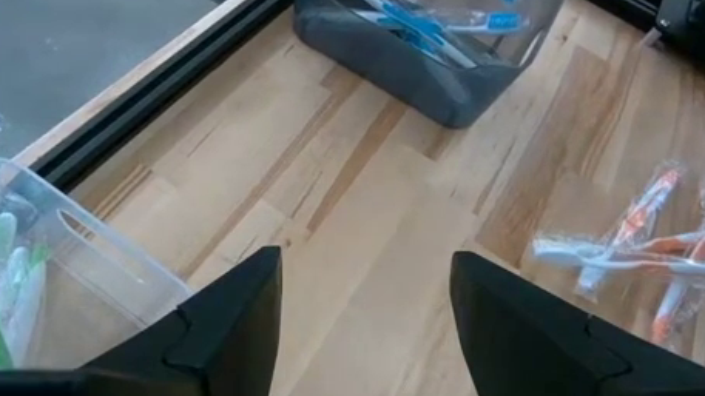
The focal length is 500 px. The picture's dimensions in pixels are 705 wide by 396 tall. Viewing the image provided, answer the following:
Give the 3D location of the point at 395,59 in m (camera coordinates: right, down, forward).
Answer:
(0.033, -0.109, 0.393)

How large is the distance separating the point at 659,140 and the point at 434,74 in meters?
0.243

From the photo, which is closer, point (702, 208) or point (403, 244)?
point (403, 244)

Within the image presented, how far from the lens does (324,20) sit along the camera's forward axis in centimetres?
40.2

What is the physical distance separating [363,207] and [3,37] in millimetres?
1504

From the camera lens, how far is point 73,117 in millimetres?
319

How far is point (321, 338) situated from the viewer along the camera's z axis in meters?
0.300

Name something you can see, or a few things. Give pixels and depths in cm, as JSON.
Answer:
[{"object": "green bin", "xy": [13, 275], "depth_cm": 24.1}]

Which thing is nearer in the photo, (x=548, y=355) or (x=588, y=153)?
(x=548, y=355)

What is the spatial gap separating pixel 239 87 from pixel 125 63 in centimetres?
124.1

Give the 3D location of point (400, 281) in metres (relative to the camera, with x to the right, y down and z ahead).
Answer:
(0.031, 0.055, 0.333)

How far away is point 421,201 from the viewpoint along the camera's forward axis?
37.1cm

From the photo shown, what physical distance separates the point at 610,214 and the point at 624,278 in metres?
0.056

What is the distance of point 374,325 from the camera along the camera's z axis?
31.3cm

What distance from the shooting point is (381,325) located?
12.37 inches

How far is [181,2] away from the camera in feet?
5.324

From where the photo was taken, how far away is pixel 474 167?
0.401m
